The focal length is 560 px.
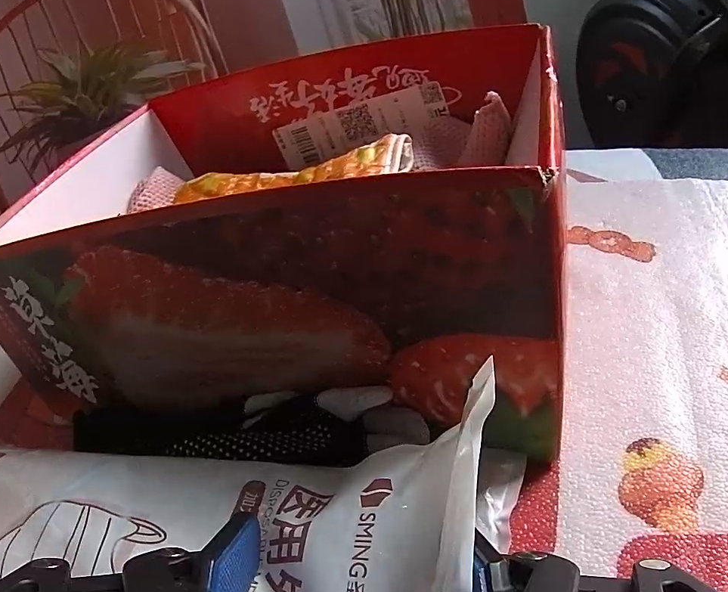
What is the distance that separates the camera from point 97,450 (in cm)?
25.5

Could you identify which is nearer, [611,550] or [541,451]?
[611,550]

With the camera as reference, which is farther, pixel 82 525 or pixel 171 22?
pixel 171 22

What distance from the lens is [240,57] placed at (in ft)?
2.654

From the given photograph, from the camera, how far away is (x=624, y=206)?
0.370m

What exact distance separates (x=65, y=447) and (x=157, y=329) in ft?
0.471

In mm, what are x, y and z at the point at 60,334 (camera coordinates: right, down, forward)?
(-156, 15, 262)

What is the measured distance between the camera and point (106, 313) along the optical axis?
23.7 cm

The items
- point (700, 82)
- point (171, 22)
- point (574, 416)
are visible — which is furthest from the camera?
point (700, 82)

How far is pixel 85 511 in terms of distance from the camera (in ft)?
0.526

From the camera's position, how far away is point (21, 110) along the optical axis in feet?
2.417

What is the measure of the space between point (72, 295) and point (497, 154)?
238 millimetres

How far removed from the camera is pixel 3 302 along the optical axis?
0.850 ft

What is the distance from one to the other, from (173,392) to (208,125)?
0.248 metres

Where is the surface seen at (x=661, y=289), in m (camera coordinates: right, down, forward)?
(0.168, -0.009, 0.290)

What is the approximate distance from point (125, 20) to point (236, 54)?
0.182m

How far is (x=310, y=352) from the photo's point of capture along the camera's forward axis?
215 millimetres

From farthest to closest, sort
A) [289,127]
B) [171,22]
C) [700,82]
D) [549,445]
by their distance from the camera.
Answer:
[700,82] > [171,22] > [289,127] > [549,445]

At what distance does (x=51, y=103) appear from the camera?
749 mm

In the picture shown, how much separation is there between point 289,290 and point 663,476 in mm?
165

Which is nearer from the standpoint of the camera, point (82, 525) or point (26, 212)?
point (82, 525)

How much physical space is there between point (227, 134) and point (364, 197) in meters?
0.296

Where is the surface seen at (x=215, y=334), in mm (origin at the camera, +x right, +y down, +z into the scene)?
(-60, 15, 225)
